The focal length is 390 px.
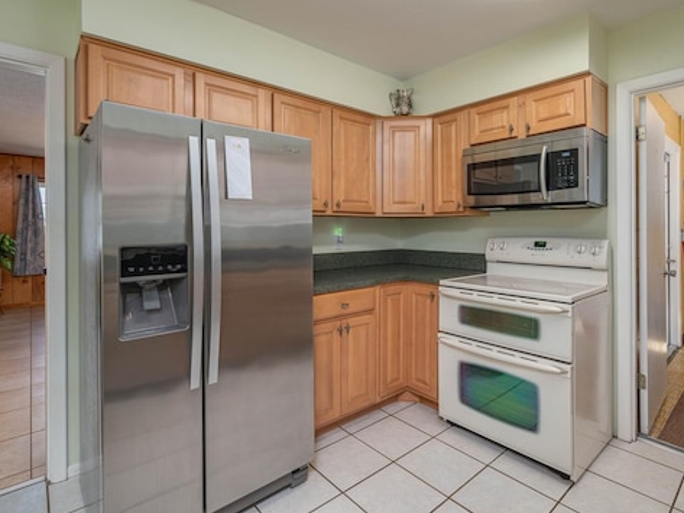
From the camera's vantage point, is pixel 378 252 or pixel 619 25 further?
pixel 378 252

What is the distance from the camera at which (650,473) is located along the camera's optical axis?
201 centimetres

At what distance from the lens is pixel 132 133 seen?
1.45 m

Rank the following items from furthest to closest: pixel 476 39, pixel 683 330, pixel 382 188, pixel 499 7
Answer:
1. pixel 683 330
2. pixel 382 188
3. pixel 476 39
4. pixel 499 7

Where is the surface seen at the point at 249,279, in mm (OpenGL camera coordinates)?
(-408, -99, -1742)

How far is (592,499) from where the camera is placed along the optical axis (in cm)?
184

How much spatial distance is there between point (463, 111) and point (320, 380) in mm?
2082

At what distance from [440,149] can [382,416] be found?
1.97 metres

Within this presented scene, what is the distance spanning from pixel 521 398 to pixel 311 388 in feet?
3.72

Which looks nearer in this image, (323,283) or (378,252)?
(323,283)

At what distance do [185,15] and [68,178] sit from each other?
3.44 ft

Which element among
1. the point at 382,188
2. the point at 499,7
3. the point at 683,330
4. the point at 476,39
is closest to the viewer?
the point at 499,7

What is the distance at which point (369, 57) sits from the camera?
8.97ft

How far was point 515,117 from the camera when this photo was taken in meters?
2.42

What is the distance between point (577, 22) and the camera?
210cm

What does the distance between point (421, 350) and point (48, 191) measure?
7.87ft

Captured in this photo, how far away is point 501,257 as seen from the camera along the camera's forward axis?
9.02ft

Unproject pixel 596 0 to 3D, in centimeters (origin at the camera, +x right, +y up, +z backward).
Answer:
(137, 138, -198)

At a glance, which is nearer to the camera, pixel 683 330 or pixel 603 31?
pixel 603 31

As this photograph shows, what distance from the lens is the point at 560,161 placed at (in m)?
2.17

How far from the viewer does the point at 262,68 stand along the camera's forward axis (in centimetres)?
230

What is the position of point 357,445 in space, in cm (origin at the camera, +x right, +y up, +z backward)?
(10, -112, -235)

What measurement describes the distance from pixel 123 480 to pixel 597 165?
275cm
